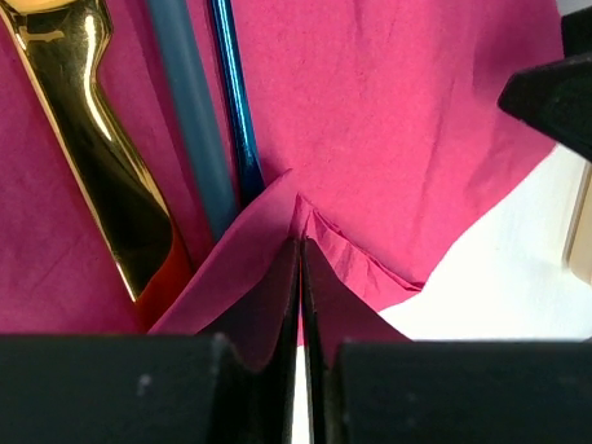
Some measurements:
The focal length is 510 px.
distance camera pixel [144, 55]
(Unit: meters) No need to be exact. Around 0.11 m.
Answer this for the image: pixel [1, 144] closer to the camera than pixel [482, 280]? Yes.
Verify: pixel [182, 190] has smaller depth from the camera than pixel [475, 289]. Yes.
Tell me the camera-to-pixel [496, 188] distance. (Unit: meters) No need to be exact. Around 0.18 m.
